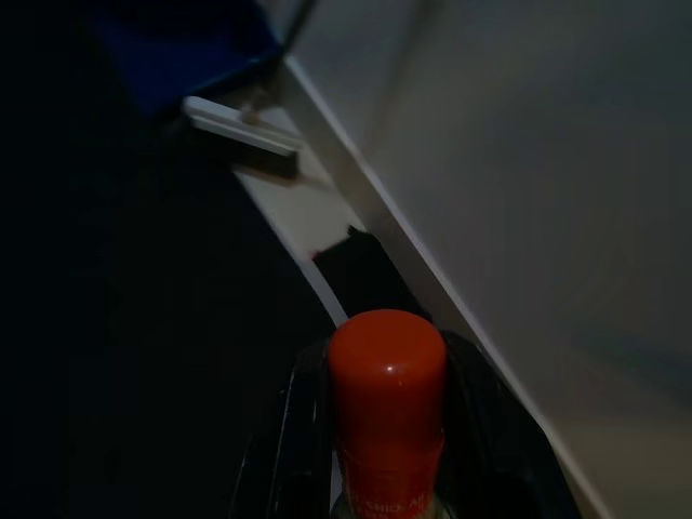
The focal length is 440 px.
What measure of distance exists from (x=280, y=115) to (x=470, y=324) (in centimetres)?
55.2

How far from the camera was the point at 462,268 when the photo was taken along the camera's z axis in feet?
2.478

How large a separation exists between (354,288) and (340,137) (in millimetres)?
279

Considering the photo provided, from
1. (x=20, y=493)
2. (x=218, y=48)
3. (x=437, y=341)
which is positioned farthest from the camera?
(x=218, y=48)

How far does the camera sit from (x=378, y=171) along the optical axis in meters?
0.790

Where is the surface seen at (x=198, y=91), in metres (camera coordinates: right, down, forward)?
(-0.265, -0.289, 0.771)

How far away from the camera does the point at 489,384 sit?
7.9cm

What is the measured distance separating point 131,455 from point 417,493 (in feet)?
1.960

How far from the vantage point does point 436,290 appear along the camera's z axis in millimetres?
814

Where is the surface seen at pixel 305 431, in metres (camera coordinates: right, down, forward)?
(-0.007, 0.029, 0.071)

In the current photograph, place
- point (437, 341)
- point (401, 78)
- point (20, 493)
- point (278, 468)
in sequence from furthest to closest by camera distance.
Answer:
point (401, 78) → point (20, 493) → point (437, 341) → point (278, 468)

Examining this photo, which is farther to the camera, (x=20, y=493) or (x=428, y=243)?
(x=428, y=243)

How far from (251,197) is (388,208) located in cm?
25.0

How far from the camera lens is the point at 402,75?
2.166 ft

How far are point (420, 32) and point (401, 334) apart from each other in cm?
61.4

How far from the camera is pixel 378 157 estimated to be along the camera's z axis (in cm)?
77.7

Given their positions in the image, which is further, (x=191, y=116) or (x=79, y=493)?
(x=191, y=116)

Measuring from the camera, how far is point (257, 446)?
7.1cm

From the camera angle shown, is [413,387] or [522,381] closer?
[413,387]

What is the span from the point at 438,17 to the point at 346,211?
0.390 meters

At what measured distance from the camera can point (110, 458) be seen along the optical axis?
0.562m

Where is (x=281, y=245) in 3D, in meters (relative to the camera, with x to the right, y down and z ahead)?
(-0.118, -0.015, 0.779)

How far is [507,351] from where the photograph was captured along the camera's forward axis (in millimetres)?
767
